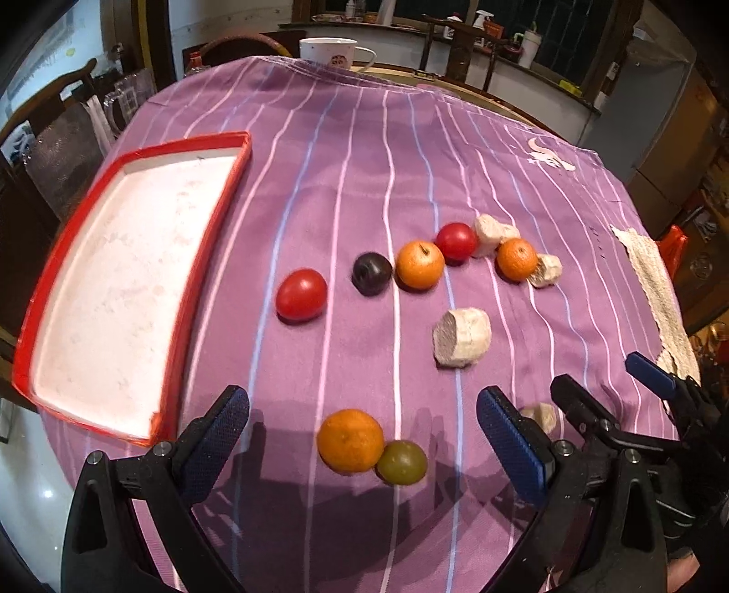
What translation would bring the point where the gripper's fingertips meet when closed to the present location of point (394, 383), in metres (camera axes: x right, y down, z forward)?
(0.019, 0.011, 0.033)

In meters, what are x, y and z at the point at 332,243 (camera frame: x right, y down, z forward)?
(-0.023, -0.048, 0.209)

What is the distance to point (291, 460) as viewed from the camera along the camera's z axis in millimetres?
135

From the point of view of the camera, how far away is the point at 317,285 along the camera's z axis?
165 millimetres

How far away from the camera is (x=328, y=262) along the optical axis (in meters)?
0.200

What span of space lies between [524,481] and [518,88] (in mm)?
1812

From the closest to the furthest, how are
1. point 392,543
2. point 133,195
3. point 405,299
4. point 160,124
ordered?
1. point 392,543
2. point 405,299
3. point 133,195
4. point 160,124

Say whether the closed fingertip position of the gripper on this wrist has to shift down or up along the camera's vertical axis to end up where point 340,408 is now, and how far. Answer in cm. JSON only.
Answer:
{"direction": "down", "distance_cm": 2.3}

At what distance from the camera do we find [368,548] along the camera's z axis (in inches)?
4.46

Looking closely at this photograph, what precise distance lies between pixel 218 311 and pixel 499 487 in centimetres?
21.8

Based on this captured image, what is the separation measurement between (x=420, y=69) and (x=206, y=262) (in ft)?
4.808

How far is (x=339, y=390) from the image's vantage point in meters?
0.158

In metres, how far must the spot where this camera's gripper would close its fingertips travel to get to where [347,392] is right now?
0.032

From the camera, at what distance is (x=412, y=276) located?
0.603ft

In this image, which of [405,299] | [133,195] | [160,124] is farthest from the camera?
[160,124]

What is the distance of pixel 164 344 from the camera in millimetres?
154

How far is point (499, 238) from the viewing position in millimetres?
204

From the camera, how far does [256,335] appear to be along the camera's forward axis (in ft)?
0.547

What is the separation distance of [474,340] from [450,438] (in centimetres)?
6.1

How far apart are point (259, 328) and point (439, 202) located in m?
0.196

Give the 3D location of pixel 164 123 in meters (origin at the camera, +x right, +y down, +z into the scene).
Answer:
(-0.272, -0.251, 0.249)

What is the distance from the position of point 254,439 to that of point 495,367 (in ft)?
0.527

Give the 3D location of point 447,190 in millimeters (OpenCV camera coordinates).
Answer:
(85, -118, 259)

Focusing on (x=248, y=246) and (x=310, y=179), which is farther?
(x=310, y=179)

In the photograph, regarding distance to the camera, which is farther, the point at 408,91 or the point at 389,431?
the point at 408,91

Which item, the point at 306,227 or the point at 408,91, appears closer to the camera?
the point at 306,227

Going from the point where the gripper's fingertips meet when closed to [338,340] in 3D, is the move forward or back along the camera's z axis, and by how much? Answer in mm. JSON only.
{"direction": "forward", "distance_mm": 42}
